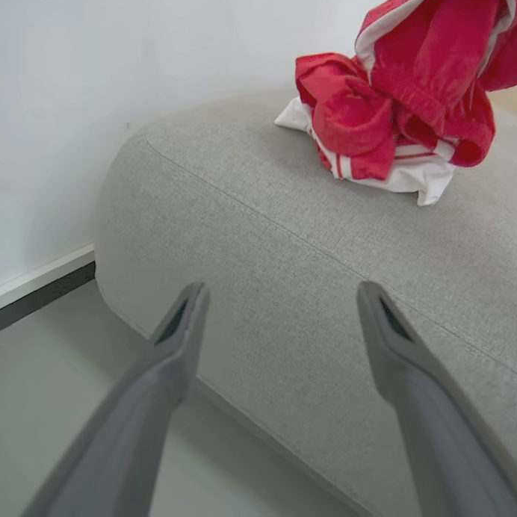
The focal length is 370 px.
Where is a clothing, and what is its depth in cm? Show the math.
Position in the image: (408, 106)
Opposite edges: (383, 2), (495, 129)
Span in pixels = √((495 - 383)² + (129 - 2)²) = 169 px
True span ≈ 13.5 cm
Depth = focal length · true span / span in pixels = 370 · 13.5 / 169 = 29.6 cm
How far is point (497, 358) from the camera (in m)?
0.273
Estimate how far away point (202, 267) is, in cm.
34.0
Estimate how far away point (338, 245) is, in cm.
31.0
